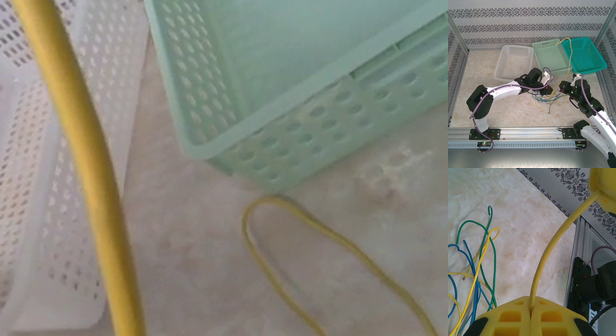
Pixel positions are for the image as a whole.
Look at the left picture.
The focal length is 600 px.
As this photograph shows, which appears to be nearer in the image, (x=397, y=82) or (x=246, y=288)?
(x=397, y=82)

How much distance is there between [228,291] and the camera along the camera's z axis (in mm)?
366

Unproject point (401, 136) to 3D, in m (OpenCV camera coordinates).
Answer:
(0.098, -0.017, 0.347)

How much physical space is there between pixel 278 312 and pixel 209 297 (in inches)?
2.01

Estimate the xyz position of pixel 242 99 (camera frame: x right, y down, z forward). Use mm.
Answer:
(11, -47, 424)

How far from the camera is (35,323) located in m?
0.352

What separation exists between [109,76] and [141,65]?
0.188 ft

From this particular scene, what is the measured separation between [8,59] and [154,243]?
0.313 meters

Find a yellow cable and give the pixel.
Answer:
(70, 99)

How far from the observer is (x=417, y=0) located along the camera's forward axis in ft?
1.237

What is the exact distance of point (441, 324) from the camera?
291 millimetres

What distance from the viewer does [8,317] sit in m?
0.311

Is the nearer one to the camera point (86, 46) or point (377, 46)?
point (377, 46)

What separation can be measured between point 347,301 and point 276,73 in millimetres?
169

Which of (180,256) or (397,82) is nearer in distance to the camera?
(397,82)

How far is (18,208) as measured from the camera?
526 mm

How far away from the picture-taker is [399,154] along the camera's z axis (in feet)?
1.125

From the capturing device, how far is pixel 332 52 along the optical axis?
39.8 cm
